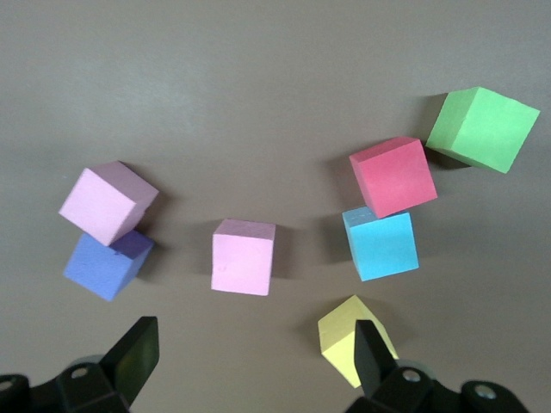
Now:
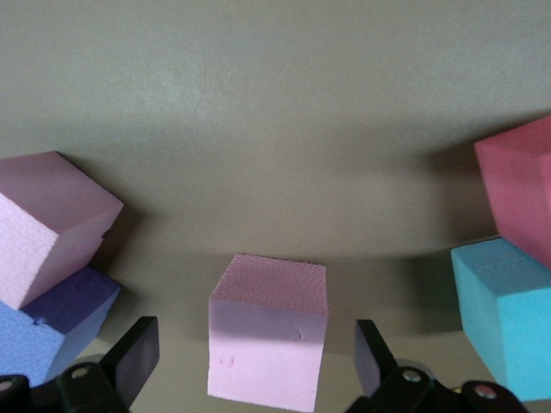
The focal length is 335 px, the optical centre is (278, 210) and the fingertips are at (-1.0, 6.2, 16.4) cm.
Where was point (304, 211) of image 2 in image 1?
[262, 193]
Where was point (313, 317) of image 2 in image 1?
[266, 241]
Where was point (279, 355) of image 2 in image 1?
[249, 263]
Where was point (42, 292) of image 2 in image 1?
[119, 238]
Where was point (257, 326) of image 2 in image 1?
[237, 247]
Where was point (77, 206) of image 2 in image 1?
[138, 191]
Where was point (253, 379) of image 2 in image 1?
[235, 278]
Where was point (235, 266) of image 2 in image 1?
[225, 223]
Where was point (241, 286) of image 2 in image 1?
[229, 229]
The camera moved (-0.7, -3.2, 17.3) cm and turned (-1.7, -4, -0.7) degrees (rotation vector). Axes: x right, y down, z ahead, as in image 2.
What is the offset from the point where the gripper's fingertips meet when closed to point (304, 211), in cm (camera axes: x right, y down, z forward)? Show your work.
Same point in image 1: (262, 193)
Lens distortion: small
With the camera's turn undone = (262, 193) rotated by (1.7, 4, 0.7) degrees = (286, 183)
Shift in y = 183 − 211 = -28 px
Pixels from centre = 183 − 210 = -27 px
Depth = (focal length × move down − pixels from centre × move ahead) / shift = (335 × (-3.2) − (-27) × 17.3) / (-28) = (-1072 − (-467.1)) / (-28) = -604.9 / (-28) = 21.6 cm
Right of the camera = (x − centre x) × depth / focal length = (304 − 278) × 21.6 / 335 = 1.7 cm
Down from the camera = (y − centre y) × depth / focal length = (211 − 210) × 21.6 / 335 = 0.1 cm
Offset = (right, down, depth) − fingertips = (1.7, 0.1, 21.6) − (-1.0, 6.2, 16.4) = (2.7, -6.1, 5.2) cm
Between the fingers? no
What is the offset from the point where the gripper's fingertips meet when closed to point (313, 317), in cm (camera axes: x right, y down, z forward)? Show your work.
Same point in image 1: (266, 241)
Lens distortion: small
With the camera's turn undone = (266, 241) rotated by (1.7, 4, 0.7) degrees = (289, 231)
Shift in y = 231 − 317 = -86 px
Pixels from centre = 231 − 210 = 21 px
Depth = (focal length × move down − pixels from centre × move ahead) / shift = (335 × (-3.2) − 21 × 17.3) / (-86) = (-1072 − 363.3) / (-86) = -1435.3 / (-86) = 16.7 cm
Right of the camera = (x − centre x) × depth / focal length = (313 − 278) × 16.7 / 335 = 1.7 cm
Down from the camera = (y − centre y) × depth / focal length = (317 − 210) × 16.7 / 335 = 5.3 cm
Offset = (right, down, depth) − fingertips = (1.7, 5.3, 16.7) − (-1.0, 6.2, 16.4) = (2.7, -0.9, 0.3) cm
Between the fingers? maybe
